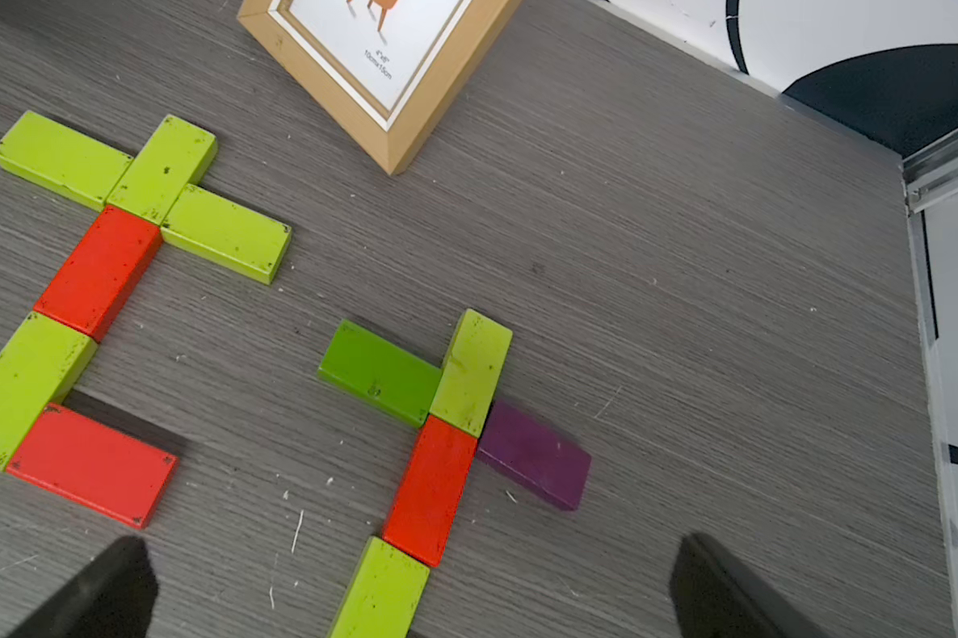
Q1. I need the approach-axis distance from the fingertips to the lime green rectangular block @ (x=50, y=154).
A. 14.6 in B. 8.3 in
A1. B

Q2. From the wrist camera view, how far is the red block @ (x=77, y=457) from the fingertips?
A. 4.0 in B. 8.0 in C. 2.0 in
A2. B

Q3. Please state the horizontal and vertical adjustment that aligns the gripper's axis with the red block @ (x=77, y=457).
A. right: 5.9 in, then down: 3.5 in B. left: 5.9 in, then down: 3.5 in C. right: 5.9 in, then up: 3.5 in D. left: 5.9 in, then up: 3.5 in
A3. B

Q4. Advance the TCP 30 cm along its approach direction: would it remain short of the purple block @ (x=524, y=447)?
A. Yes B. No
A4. B

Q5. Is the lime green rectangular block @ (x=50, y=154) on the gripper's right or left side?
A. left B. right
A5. A

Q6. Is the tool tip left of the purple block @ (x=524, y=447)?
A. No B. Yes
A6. B

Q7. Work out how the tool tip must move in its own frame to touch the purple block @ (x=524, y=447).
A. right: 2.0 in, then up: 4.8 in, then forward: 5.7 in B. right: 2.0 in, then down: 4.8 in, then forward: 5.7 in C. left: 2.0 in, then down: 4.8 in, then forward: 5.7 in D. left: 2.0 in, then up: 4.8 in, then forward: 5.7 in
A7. B

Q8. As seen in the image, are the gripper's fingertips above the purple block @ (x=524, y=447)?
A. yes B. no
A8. B

